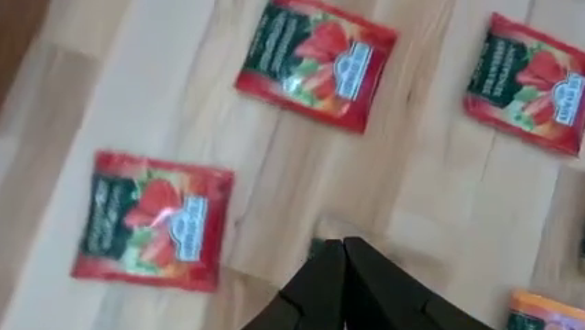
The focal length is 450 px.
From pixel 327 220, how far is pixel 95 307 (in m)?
0.129

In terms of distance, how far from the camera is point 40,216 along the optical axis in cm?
23.3

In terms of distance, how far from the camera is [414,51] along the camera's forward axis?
259 millimetres

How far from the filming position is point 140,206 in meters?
0.233

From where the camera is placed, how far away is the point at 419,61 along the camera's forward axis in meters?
0.258

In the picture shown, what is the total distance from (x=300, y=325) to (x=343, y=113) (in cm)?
19.3

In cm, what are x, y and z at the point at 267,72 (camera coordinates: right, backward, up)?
(-1.4, -24.8, 5.1)

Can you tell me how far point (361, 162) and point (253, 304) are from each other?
3.80 inches

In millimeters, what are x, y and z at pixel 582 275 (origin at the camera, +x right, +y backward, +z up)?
(167, -246, -63)

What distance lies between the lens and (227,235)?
9.36 inches

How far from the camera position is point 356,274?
3.29 inches

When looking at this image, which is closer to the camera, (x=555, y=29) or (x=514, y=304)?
(x=514, y=304)

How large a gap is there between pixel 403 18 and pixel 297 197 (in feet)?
0.398

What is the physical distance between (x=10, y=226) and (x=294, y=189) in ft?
0.488

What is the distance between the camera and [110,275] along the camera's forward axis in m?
0.230

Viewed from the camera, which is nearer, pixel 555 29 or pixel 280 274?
pixel 280 274

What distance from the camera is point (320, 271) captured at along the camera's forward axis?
85 millimetres

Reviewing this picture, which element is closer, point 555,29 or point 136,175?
point 136,175

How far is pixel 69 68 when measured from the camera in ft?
0.803

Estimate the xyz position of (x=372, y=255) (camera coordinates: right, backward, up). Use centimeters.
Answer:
(1.7, -9.4, -1.9)

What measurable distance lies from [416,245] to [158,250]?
0.456ft
